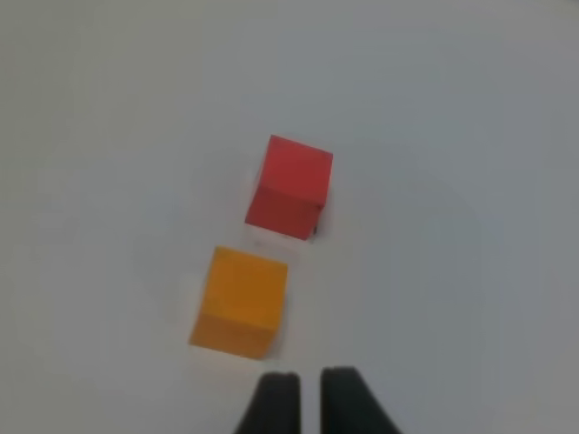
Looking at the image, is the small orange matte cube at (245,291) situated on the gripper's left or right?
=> Hmm, left.
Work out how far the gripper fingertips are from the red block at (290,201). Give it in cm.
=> Approximately 28.8cm.
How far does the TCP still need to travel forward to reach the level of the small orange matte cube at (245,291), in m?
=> 0.217m ahead.
